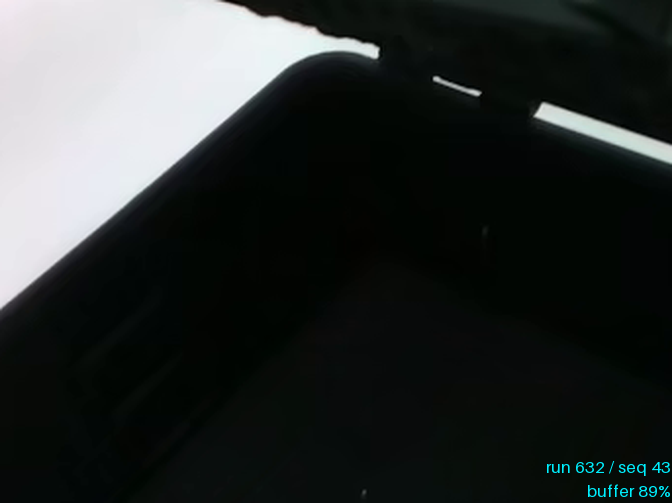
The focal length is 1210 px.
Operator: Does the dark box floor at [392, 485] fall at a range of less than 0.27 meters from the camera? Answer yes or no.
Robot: No.
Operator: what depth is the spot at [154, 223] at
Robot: 0.332 meters.
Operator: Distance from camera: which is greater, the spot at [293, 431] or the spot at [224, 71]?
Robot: The spot at [224, 71].
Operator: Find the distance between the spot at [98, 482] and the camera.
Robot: 0.349 meters.
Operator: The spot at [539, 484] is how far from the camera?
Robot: 0.337 meters.
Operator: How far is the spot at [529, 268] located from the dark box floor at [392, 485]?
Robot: 0.074 meters.
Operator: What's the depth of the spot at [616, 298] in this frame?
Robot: 0.335 meters.
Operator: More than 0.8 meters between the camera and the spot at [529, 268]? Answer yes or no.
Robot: No.
